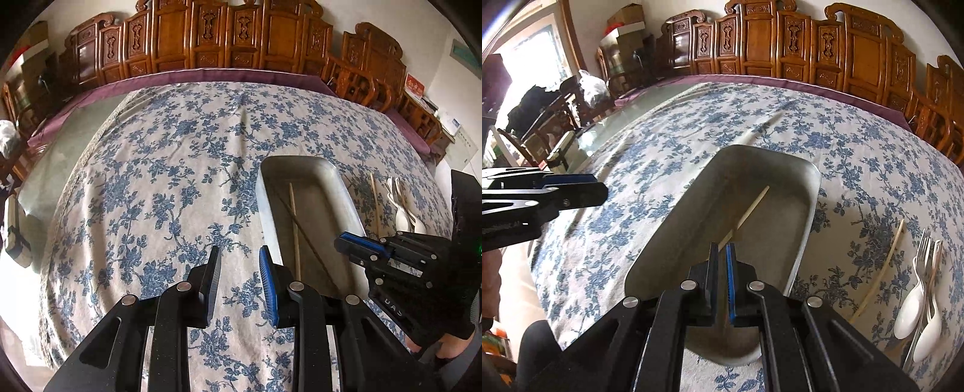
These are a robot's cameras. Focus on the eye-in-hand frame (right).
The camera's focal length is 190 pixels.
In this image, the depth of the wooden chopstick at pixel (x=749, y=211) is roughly 22 centimetres.
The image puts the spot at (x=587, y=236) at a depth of 23 centimetres.
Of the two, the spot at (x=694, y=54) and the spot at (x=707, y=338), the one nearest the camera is the spot at (x=707, y=338).
